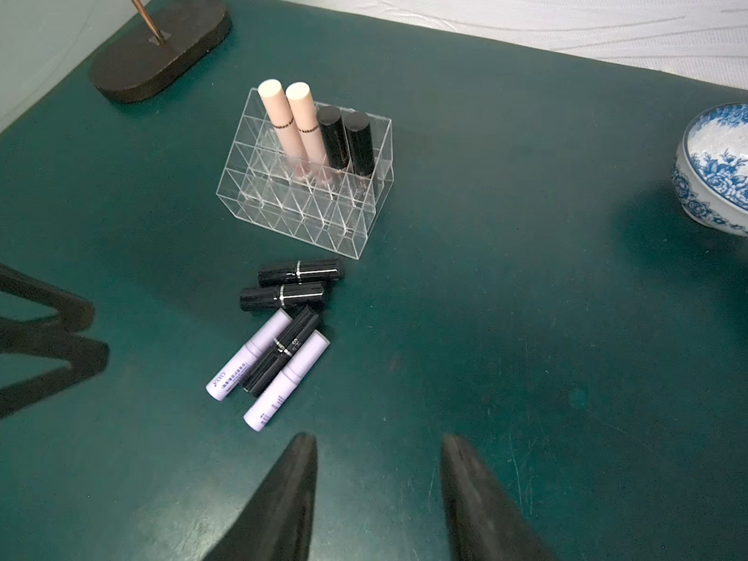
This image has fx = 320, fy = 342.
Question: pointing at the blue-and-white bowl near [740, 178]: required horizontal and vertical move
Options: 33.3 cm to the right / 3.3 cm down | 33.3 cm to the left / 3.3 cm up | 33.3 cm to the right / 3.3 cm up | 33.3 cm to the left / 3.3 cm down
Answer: 33.3 cm to the right / 3.3 cm up

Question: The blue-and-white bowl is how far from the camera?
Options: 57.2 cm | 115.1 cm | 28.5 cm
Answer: 28.5 cm

